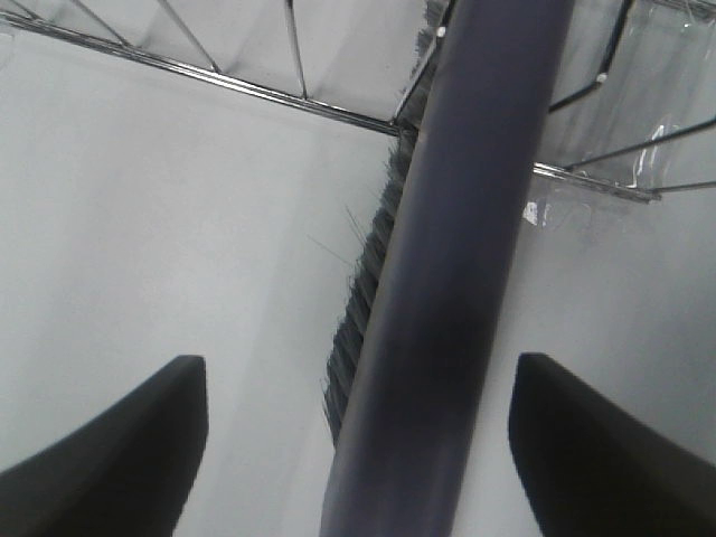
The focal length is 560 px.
Determine whether point (634,349) is located at a distance greater than 200 mm from the camera. Yes
Quick one: depth of point (347,192)? A rough figure will do. 241 mm
What's the distance to point (170,488) from the camera position? A rough figure will do. 99 mm
